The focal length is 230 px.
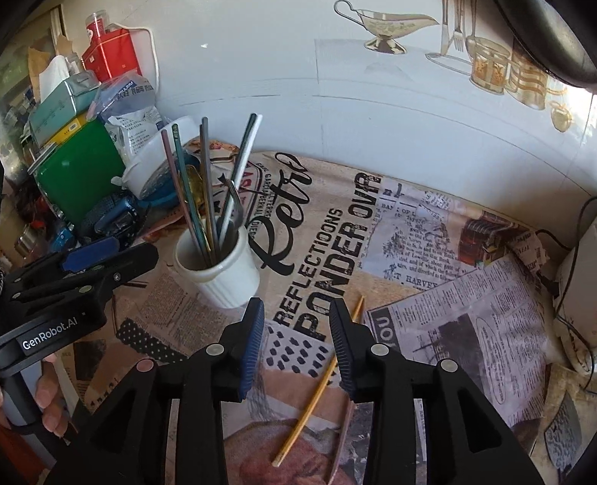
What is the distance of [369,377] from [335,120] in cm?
35.6

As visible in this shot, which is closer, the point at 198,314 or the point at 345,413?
the point at 345,413

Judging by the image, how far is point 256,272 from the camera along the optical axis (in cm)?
29.9

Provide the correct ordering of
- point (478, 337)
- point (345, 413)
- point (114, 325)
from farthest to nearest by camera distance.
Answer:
point (114, 325), point (478, 337), point (345, 413)

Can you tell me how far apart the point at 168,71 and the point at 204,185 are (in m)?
0.345

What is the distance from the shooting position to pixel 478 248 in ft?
1.010

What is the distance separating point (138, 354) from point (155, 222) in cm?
24.0

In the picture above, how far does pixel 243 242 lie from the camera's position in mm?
245

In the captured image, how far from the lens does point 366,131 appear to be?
32.3 cm

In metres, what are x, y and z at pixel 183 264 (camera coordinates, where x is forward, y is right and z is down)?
(0.246, -0.131, 0.025)

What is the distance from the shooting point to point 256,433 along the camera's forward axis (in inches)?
7.57

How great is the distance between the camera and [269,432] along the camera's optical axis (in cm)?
19.3

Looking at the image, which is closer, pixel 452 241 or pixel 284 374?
pixel 284 374

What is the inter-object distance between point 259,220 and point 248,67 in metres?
0.267

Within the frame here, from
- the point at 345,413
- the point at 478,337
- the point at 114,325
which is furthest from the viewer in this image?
the point at 114,325

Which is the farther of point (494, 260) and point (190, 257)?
point (494, 260)

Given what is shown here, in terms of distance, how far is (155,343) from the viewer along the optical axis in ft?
0.866

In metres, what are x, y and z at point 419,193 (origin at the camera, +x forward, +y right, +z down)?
(0.322, 0.186, -0.075)

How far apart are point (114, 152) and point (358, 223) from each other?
511 mm

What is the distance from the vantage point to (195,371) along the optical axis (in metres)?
0.065

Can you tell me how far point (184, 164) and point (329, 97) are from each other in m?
0.229

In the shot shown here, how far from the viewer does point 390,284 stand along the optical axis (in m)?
0.293

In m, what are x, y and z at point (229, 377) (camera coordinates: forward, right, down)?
(0.069, -0.024, 0.046)
